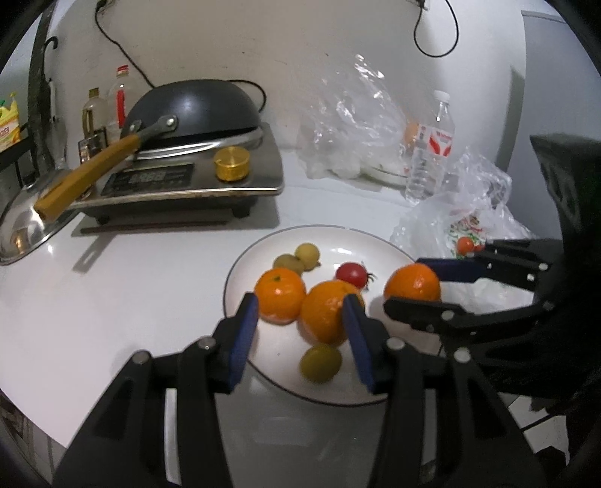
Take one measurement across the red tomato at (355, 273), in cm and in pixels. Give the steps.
Actual size ≈ 2.9 cm
Opposite edges: (339, 266), (369, 280)
Size in the image = √((369 − 339)² + (280 − 266)²) = 33 px
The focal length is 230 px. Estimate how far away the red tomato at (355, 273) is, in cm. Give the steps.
Distance from the camera = focal length × actual size ÷ size in the image = 230 × 2.9 ÷ 33 = 20.2 cm
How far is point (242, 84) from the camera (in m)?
0.50
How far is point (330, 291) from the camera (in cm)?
14.3
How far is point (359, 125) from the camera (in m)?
0.35
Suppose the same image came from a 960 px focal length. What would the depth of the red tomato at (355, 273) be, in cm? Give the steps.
Distance from the camera = focal length × actual size ÷ size in the image = 960 × 2.9 ÷ 33 = 84.4 cm
